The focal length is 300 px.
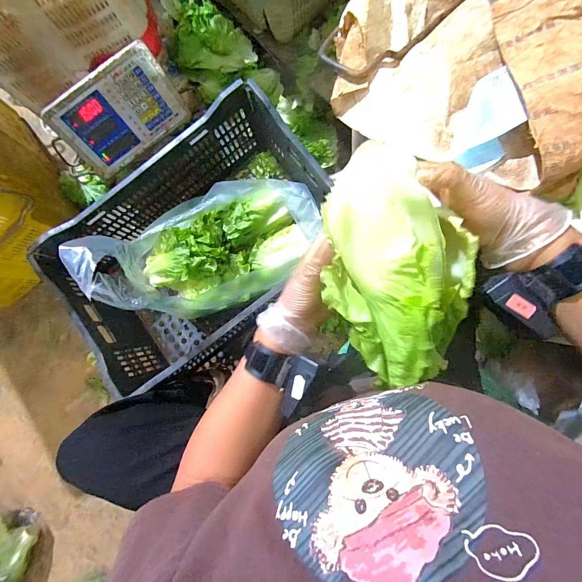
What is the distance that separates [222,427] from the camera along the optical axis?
329 mm

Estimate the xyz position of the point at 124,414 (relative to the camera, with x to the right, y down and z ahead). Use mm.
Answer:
(-281, 208, 510)

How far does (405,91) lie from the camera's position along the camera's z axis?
39.0 cm

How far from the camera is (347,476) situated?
188 millimetres

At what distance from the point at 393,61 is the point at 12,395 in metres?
1.318

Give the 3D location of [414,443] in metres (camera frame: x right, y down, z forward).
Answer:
(0.080, 0.099, 0.196)

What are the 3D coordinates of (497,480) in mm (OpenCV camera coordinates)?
(110, 101, 161)

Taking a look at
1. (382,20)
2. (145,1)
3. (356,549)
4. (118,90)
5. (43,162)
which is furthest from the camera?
(43,162)

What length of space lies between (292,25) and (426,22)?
17.37 inches

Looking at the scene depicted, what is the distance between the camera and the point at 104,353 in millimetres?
630

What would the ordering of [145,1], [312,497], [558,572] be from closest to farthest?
1. [558,572]
2. [312,497]
3. [145,1]

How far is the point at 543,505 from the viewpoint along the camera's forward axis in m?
0.146

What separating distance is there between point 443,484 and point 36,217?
1.000 m

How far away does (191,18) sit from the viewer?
0.851m

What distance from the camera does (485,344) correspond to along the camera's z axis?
2.609 feet

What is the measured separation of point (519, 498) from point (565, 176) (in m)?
0.324

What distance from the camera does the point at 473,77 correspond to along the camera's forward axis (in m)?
0.360

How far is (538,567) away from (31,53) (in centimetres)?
111.9

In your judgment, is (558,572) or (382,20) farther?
(382,20)

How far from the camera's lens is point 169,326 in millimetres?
817

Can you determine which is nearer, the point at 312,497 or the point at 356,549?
the point at 356,549

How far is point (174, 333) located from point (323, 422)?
663 mm
